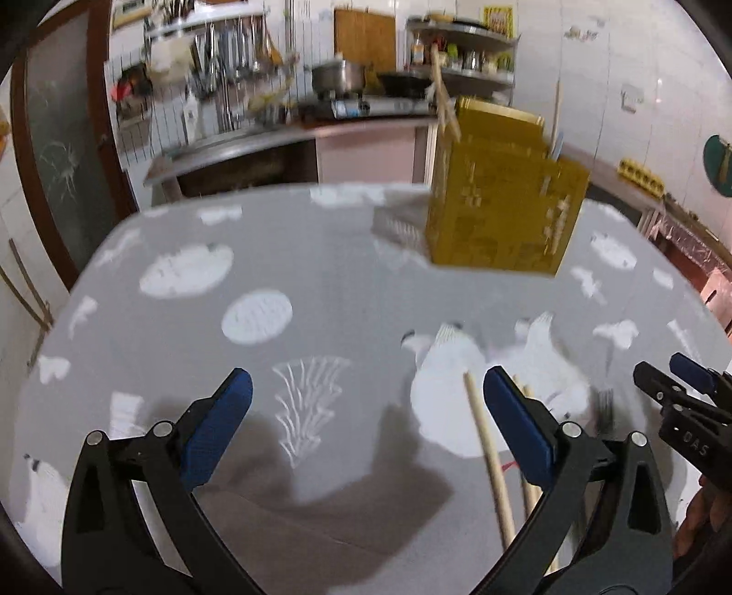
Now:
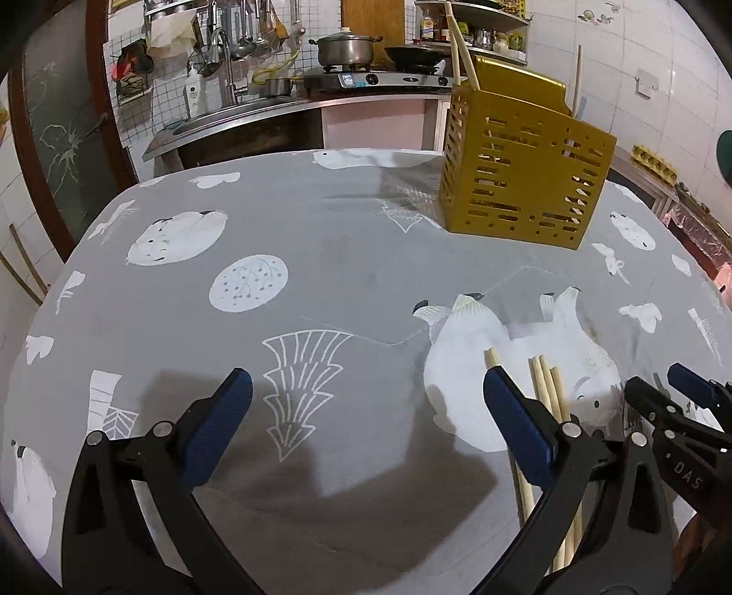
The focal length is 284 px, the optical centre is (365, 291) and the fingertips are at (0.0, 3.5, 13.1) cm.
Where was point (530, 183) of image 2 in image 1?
[508, 219]
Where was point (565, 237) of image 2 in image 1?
[542, 265]
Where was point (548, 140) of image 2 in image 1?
[524, 179]
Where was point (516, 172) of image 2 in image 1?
[495, 210]
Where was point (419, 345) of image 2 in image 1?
[406, 370]
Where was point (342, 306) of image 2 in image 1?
[340, 337]
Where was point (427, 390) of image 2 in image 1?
[414, 408]
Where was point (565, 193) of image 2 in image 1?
[541, 225]
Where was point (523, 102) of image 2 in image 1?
[501, 145]
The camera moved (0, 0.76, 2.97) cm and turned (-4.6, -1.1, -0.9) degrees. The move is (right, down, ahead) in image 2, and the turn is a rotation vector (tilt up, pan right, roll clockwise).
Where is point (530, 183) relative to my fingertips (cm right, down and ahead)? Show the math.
Same point in image 1: (508, 219)
Lens distortion: too large to triangulate
Estimated depth ≈ 19.8 cm
Right of the camera ≈ 13.9 cm
Down from the camera ≈ -9.1 cm
Offset = (right, down, depth) − fingertips = (13.9, -9.1, 19.8) − (0.0, 3.5, 13.1) = (13.9, -12.6, 6.7) cm
If I closed now, would that point be between the fingertips? no
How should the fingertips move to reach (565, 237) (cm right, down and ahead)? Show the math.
Same point in image 1: (542, 265)
Lens distortion: too large to triangulate
Estimated depth ≈ 22.8 cm
Right of the camera ≈ 19.9 cm
Down from the camera ≈ -5.4 cm
Offset = (right, down, depth) − fingertips = (19.9, -5.4, 22.8) − (0.0, 3.5, 13.1) = (19.9, -8.9, 9.7) cm
If I closed now, would that point be between the fingertips? no
